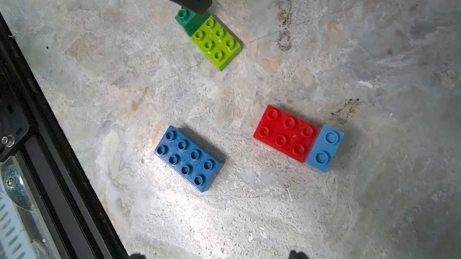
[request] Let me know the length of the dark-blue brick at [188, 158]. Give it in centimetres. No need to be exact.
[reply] Probably 6 cm.
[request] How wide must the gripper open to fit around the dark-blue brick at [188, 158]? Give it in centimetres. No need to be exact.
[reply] Maybe 3 cm.
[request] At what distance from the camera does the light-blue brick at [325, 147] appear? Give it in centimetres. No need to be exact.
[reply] 17 cm, roughly.
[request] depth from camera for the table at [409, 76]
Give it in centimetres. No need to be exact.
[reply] I'd estimate 19 cm.
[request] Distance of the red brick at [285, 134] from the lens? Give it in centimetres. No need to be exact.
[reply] Around 19 cm.
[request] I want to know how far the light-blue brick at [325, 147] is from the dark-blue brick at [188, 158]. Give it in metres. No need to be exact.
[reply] The distance is about 0.12 m.
